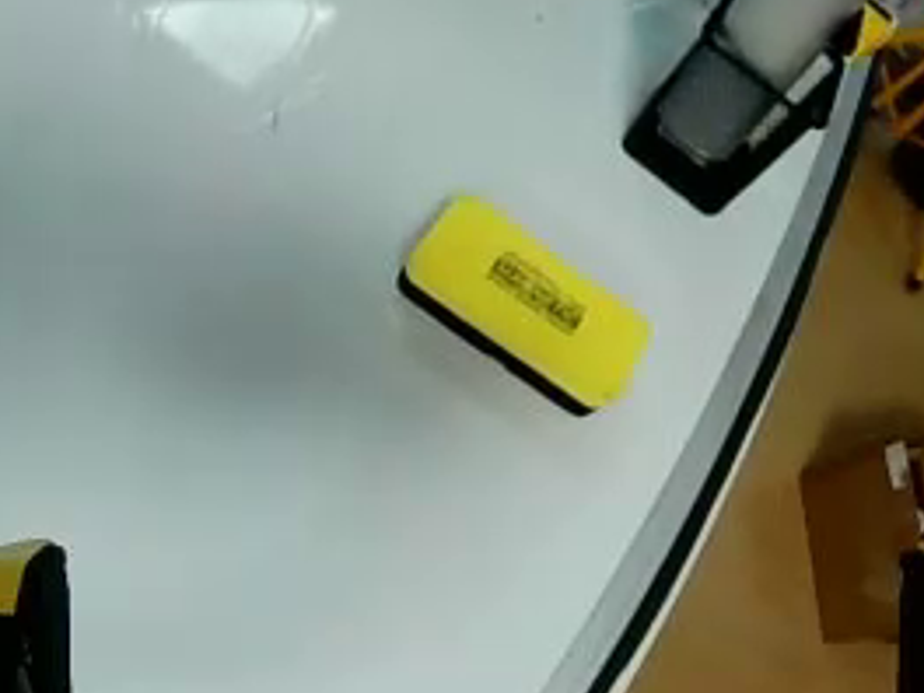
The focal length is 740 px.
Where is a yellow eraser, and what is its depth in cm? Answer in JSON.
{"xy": [572, 337], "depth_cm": 31.8}
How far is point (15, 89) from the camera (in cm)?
31.3
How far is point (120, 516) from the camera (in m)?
0.24
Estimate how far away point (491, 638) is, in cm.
26.8
